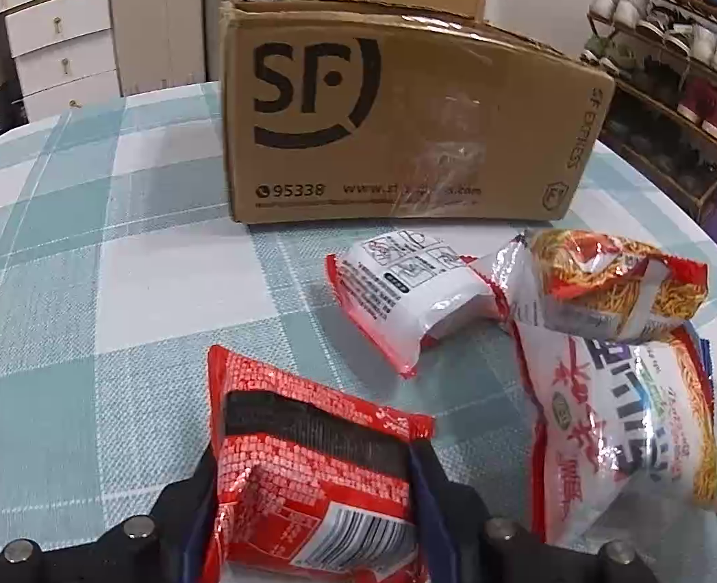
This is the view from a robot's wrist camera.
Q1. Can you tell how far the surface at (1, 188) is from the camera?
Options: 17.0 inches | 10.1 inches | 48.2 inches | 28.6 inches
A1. 10.1 inches

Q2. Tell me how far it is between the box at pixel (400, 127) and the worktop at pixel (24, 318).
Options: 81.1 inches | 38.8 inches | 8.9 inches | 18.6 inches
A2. 8.9 inches

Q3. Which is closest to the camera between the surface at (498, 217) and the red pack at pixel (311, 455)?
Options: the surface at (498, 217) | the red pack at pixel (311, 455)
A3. the red pack at pixel (311, 455)

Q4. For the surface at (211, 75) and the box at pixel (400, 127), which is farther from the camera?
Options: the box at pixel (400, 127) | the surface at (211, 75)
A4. the surface at (211, 75)

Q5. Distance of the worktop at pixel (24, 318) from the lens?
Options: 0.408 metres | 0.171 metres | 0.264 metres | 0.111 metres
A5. 0.171 metres

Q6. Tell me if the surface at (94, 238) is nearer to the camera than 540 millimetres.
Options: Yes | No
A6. Yes

